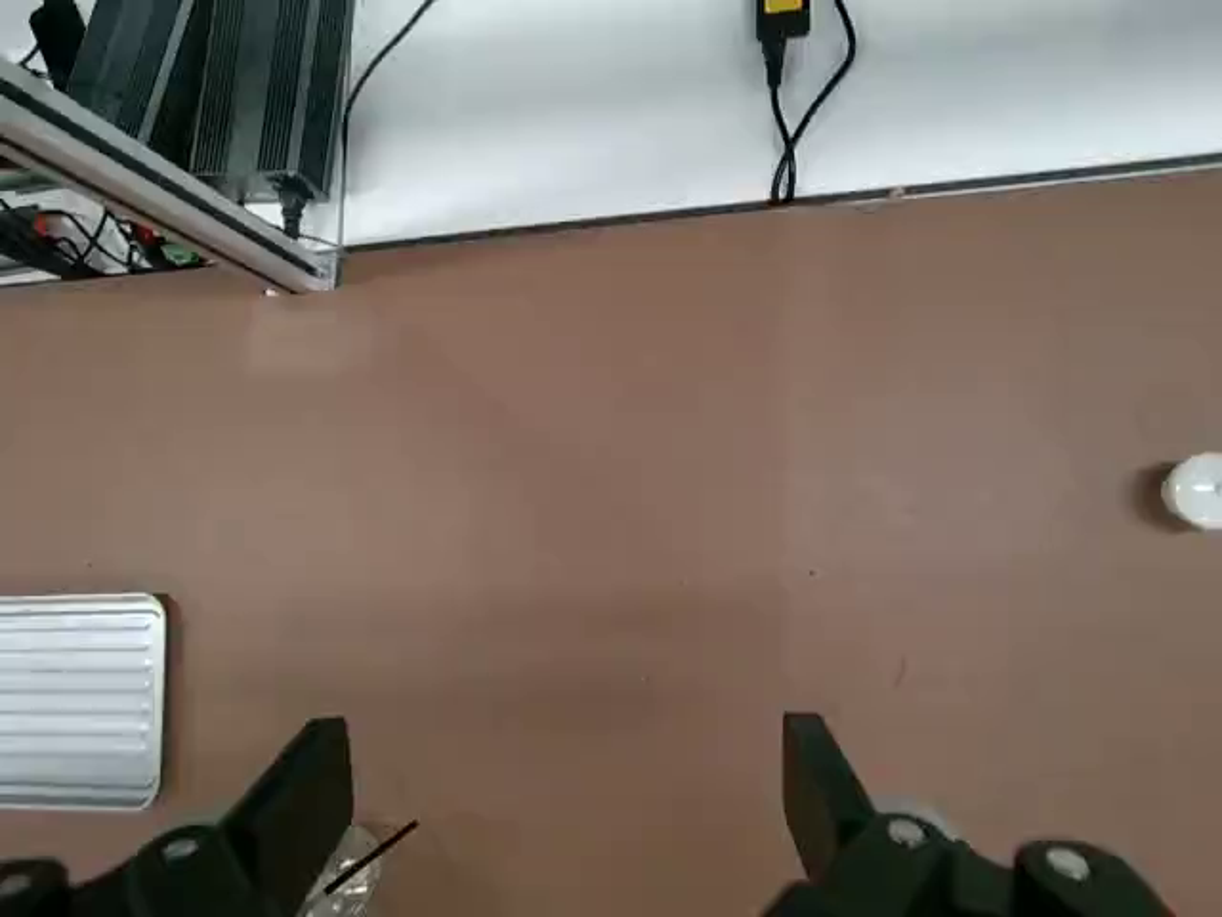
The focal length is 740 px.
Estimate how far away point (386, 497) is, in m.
0.669
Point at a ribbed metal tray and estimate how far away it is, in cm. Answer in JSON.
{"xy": [83, 658], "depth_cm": 71.6}
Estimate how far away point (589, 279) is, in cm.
65.0
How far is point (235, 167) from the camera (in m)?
0.687
